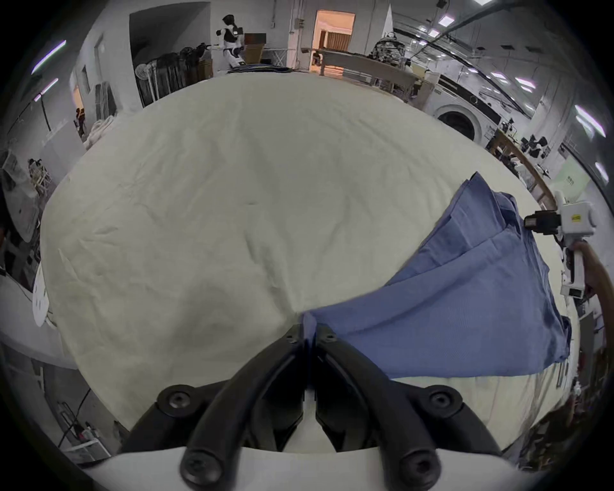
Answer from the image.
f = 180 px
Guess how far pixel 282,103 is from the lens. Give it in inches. 11.7 inches.
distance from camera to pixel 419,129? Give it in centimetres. 36.6 centimetres.
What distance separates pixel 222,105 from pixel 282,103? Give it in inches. 5.0 inches.
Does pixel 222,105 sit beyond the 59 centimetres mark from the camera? No.
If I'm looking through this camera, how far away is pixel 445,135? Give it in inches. 16.7 inches.
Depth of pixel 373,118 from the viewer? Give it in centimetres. 32.1 centimetres.
